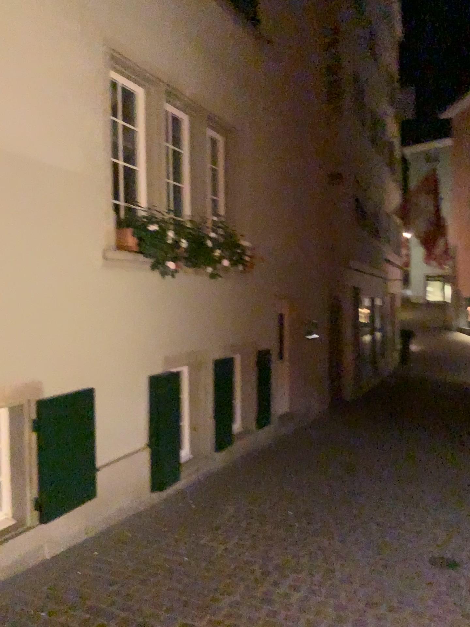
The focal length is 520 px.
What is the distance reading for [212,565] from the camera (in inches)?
136

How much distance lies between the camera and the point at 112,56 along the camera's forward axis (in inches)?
163

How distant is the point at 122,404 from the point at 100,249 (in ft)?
4.15

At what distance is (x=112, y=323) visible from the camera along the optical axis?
13.6ft

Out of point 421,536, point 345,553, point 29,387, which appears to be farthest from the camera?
point 421,536

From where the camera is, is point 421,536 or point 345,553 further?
point 421,536

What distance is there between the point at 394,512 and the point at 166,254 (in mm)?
2924

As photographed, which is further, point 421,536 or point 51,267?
point 421,536

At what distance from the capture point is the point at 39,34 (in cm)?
343

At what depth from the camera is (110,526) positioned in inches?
159

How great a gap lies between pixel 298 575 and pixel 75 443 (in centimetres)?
174

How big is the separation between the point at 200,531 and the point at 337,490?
1554 mm

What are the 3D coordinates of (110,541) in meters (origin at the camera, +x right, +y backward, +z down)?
(-0.90, -3.80, 1.71)

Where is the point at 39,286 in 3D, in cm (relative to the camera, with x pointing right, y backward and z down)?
(-130, -348, -13)

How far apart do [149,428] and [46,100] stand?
8.82ft

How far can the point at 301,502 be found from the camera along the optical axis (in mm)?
4648

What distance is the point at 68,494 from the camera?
3645 millimetres

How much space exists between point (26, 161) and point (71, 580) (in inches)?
104

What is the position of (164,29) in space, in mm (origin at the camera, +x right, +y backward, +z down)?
(-666, -4973, -2638)

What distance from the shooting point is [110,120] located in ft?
13.6

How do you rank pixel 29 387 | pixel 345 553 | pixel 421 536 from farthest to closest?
1. pixel 421 536
2. pixel 345 553
3. pixel 29 387

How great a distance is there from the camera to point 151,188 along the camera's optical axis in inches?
193
